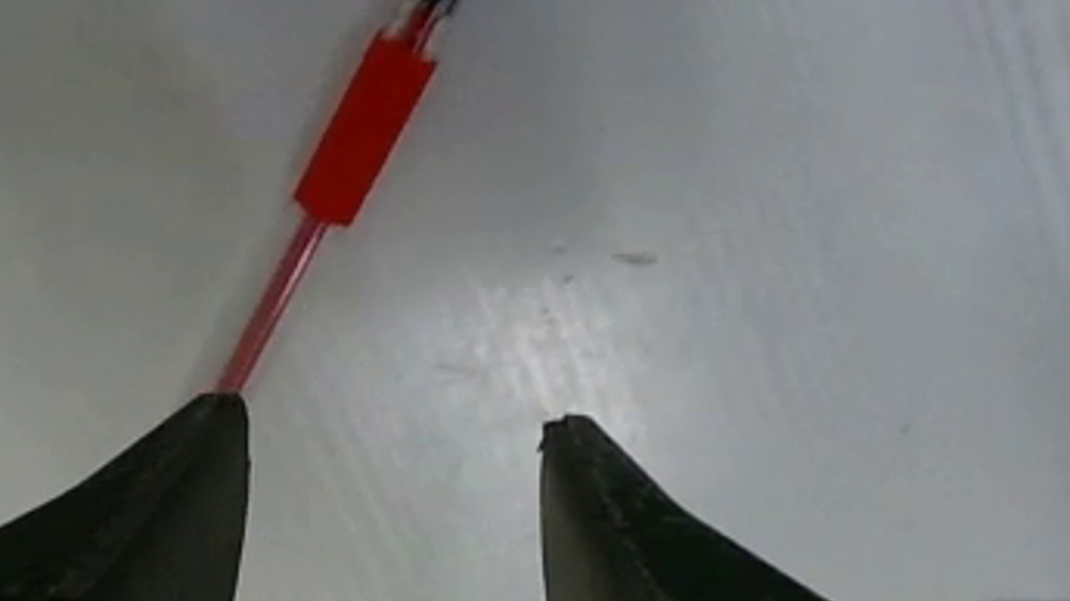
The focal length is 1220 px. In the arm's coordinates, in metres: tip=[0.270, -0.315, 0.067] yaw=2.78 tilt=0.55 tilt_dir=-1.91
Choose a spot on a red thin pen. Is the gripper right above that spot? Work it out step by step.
Red thin pen: pixel (370, 116)
Going straight down, the gripper lands at: (407, 292)
Offset right in the image ≈ -0.005 m
Offset up in the image ≈ 0.030 m
Image right, in the arm's axes = (cos(yaw), sin(yaw)) = (cos(2.78), sin(2.78)) = (-0.935, 0.354)
Image up, in the arm's axes = (-sin(yaw), cos(yaw)) = (-0.354, -0.935)
Move = offset right × image right + offset up × image up = -0.005 × (-0.935, 0.354) + 0.030 × (-0.354, -0.935) = (-0.006, -0.030) m
New position = tip + move = (0.270, -0.315) + (-0.006, -0.030) = (0.264, -0.345) m
Length of the move = √((-0.006)² + (-0.030)²) = 0.031 m
Lined up (within 0.02 m)? 0.031 ≥ 0.02, so no
